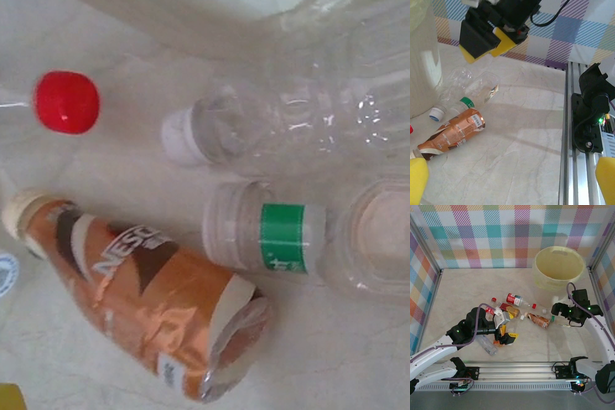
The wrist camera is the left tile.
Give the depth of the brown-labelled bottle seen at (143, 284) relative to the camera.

0.218 metres

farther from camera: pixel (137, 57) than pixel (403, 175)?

yes

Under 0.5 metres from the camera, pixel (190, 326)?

yes

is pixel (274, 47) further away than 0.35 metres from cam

no

